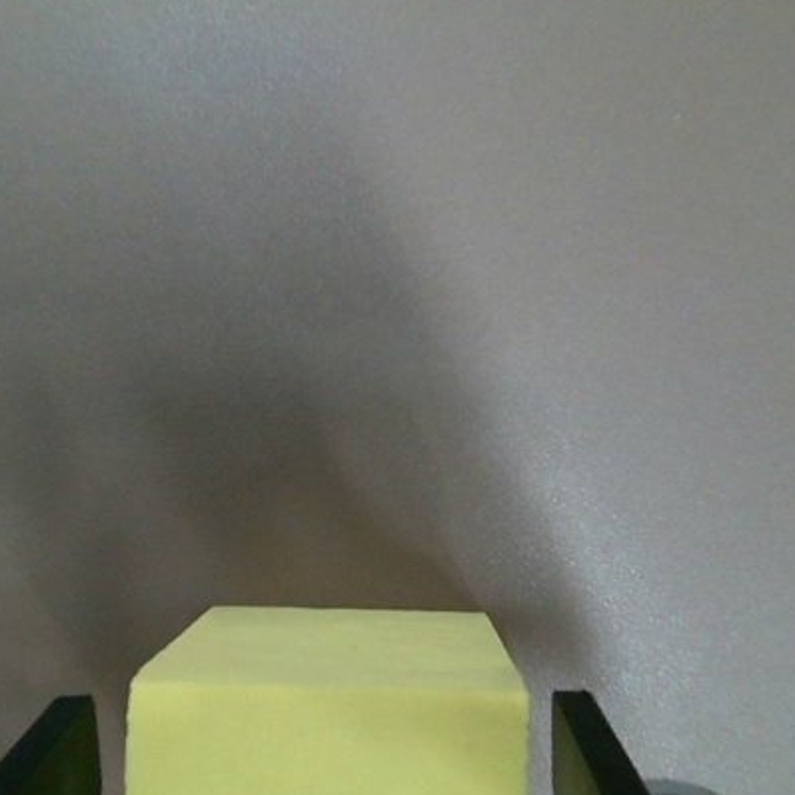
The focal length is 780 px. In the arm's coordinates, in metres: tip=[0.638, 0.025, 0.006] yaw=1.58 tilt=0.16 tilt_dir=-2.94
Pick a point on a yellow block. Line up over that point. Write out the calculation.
Yellow block: at (326, 752)
Going straight down, the gripper lands at: (327, 705)
Offset right in the image ≈ 0.005 m
Offset up in the image ≈ 0.010 m (as if seen from straight overhead; perspective puts the point's pixel below the landing spot)
Image right, in the arm's axes = (cos(yaw), sin(yaw)) = (cos(1.58), sin(1.58)) = (-0.009, 1.000)
Image up, in the arm's axes = (-sin(yaw), cos(yaw)) = (-1.000, -0.009)
Move = offset right × image right + offset up × image up = 0.005 × (-0.009, 1.000) + 0.010 × (-1.000, -0.009) = (-0.010, 0.005) m
Goal = tip + move = (0.638, 0.025) + (-0.010, 0.005) = (0.628, 0.030) m
Distance to move = √((-0.010)² + 0.005²) = 0.011 m
Lined up before moving (within 0.02 m)? 0.011 < 0.02, so yes
